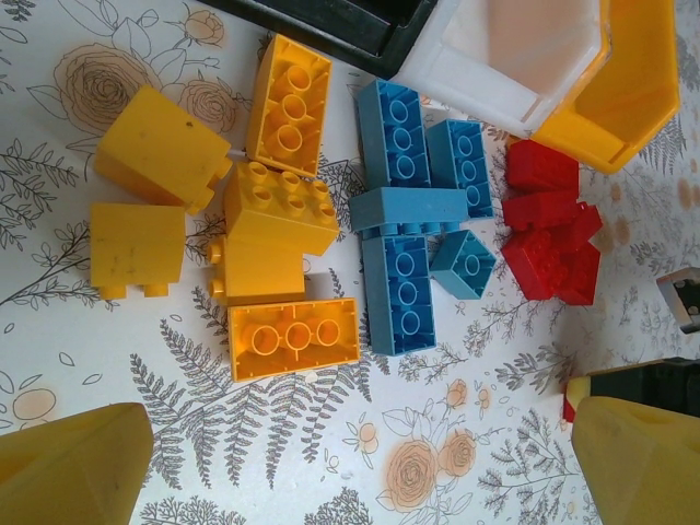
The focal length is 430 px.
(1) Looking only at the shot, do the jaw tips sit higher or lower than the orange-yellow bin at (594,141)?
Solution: lower
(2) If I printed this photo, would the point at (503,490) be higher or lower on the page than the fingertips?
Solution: lower
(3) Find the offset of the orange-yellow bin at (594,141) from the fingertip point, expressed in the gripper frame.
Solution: right: 0.184 metres, up: 0.014 metres, forward: 0.268 metres
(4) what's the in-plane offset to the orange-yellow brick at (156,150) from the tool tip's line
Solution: left: 0.076 metres, up: 0.040 metres
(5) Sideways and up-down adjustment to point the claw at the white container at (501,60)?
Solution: right: 0.111 metres, up: 0.070 metres
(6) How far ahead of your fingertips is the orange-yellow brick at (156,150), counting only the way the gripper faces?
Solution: about 0.092 metres
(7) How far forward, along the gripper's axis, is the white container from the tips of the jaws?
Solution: about 0.291 metres
